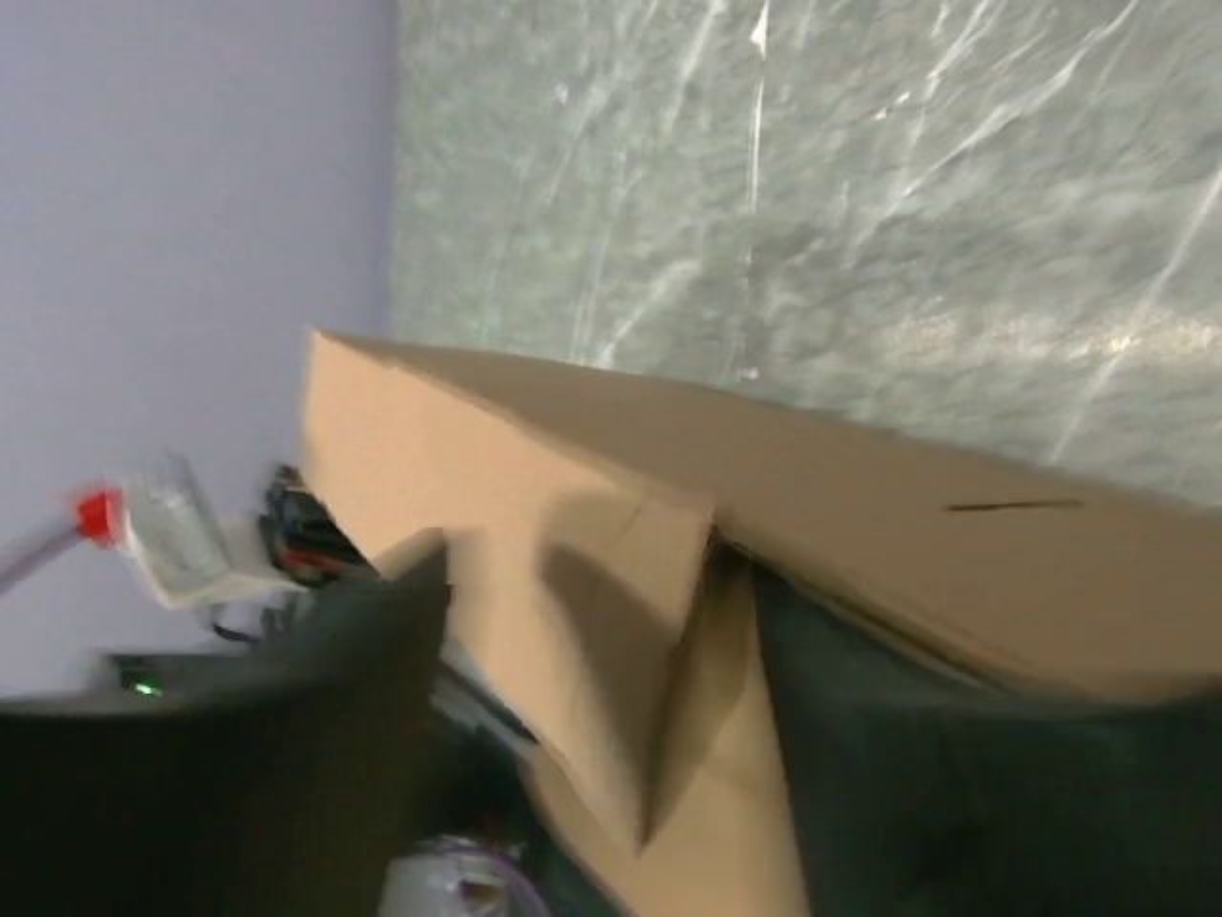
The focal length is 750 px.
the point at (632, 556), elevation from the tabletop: 178mm
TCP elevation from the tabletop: 177mm
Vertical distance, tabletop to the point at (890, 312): 0mm
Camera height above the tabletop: 262mm
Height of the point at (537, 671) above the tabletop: 180mm
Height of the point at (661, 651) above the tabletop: 179mm
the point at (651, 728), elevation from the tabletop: 180mm
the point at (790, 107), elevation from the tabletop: 0mm
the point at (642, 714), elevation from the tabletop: 180mm
